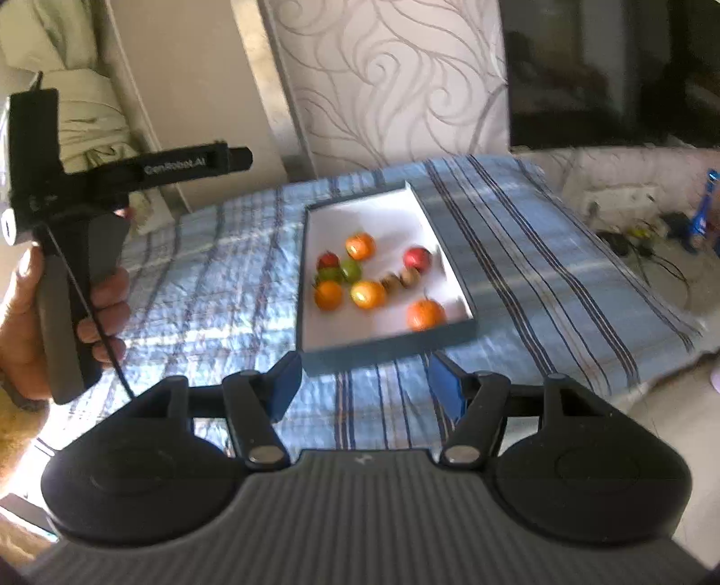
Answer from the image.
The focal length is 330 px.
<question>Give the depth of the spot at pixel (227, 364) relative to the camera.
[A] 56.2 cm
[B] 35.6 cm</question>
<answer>[B]</answer>
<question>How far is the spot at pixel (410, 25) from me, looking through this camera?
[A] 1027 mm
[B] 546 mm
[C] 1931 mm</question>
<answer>[B]</answer>
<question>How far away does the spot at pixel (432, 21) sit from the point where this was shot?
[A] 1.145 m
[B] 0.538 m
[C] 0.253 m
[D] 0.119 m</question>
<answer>[B]</answer>
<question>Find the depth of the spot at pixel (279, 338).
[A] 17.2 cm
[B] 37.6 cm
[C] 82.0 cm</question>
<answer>[B]</answer>
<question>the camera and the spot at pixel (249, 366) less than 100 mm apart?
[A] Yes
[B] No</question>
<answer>[B]</answer>
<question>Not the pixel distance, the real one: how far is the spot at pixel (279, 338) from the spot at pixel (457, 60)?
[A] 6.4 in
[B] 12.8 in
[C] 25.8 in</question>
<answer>[C]</answer>
